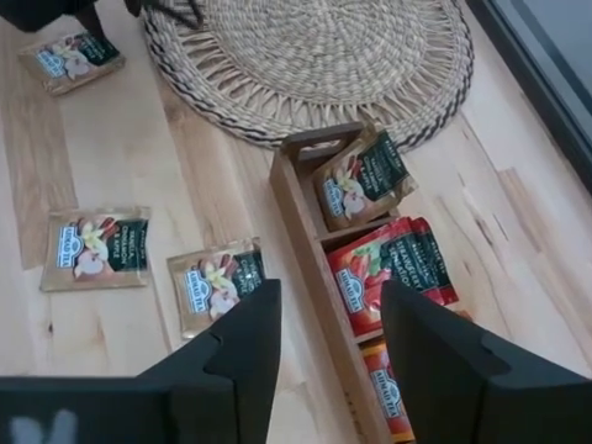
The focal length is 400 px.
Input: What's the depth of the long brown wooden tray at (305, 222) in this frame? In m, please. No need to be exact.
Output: 0.30 meters, roughly.
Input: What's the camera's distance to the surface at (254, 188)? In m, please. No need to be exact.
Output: It's about 0.36 meters away.
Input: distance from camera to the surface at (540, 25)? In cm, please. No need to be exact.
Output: Close to 190 centimeters.
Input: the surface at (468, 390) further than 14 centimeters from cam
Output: No
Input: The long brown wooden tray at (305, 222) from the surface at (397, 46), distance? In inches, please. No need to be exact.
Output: ~11 inches
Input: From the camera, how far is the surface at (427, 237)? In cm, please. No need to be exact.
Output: Approximately 29 centimeters.
